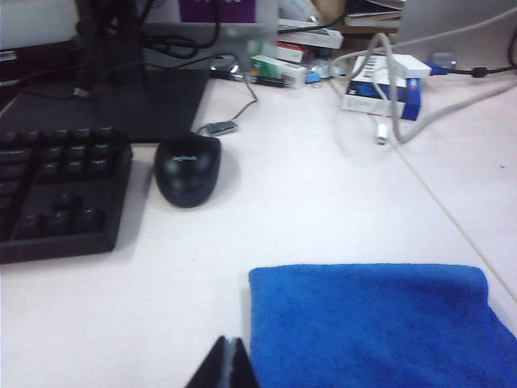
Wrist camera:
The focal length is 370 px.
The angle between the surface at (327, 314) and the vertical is 88 deg.
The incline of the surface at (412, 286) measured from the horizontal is 27 deg.
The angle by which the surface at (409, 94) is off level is 1 deg.
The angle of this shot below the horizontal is 37 deg.
